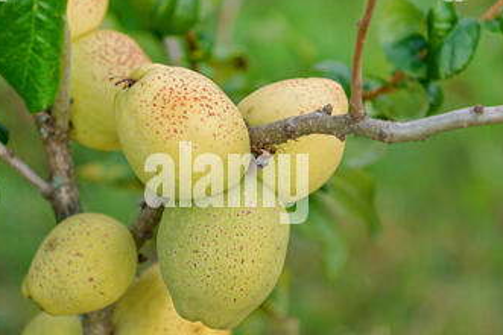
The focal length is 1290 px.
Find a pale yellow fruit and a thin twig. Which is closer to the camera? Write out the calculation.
Pale yellow fruit: at (222, 258), depth ≈ 42.5 cm
Thin twig: at (69, 209), depth ≈ 47.8 cm
Depths: 42.5 < 47.8
Closer to the camera: pale yellow fruit
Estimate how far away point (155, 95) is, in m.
0.420
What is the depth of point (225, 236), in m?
0.426
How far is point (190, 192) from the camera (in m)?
0.425
